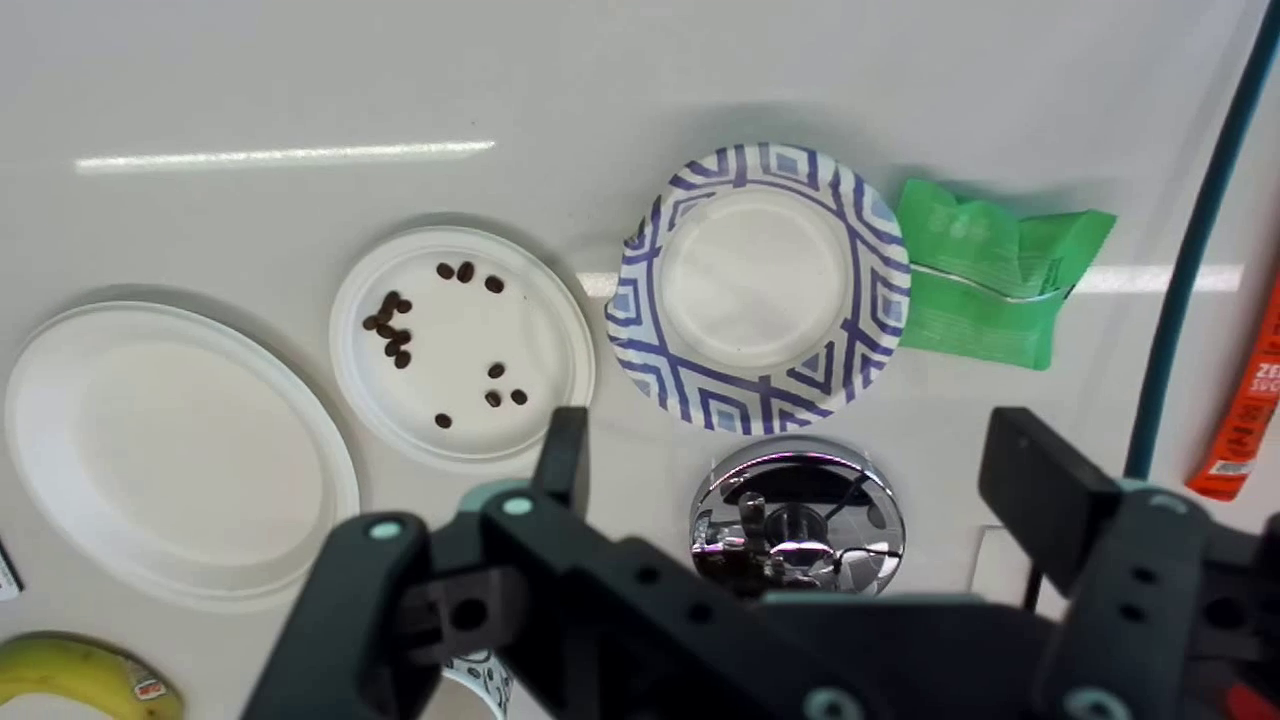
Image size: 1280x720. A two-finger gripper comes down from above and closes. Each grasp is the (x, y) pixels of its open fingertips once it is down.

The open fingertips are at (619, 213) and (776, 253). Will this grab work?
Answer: Yes

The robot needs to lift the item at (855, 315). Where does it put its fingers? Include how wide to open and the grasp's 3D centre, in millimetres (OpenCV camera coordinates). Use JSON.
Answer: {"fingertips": [[615, 219], [767, 300]], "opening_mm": 90, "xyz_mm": [24, -53, 379]}

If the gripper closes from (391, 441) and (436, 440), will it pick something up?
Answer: No

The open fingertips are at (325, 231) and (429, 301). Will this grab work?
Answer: Yes

